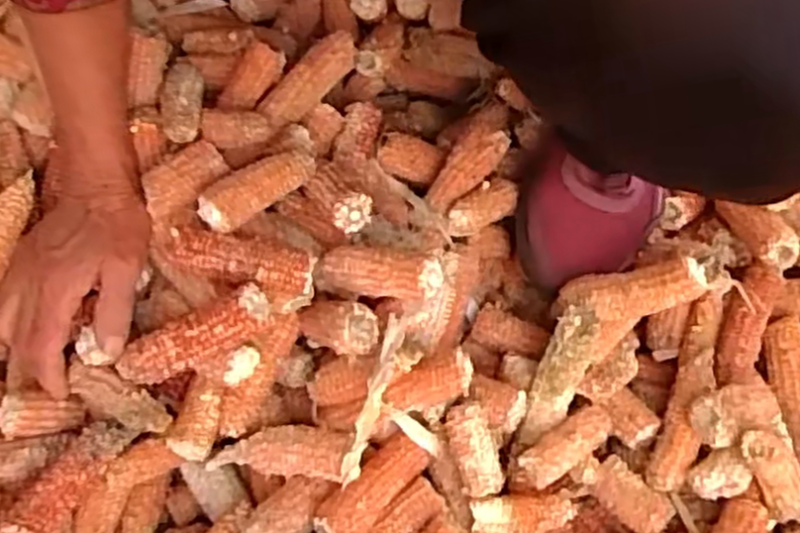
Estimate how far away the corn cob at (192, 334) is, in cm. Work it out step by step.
Endpoints: (120, 376), (268, 301)
True size: about 10.4 cm
Size in the image = sqrt((268 - 120)^2 + (376 - 301)^2) = 166 px
Focal length: about 780 px
Depth = focal length * true size / size in the image = 780 * 10.4 / 166 = 48.9 cm
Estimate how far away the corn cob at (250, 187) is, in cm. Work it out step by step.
Endpoints: (204, 222), (309, 153)
True size: about 8.3 cm
Size in the image = sqrt((309 - 204)^2 + (222 - 153)^2) = 126 px
Depth = focal length * true size / size in the image = 780 * 8.3 / 126 = 51.4 cm
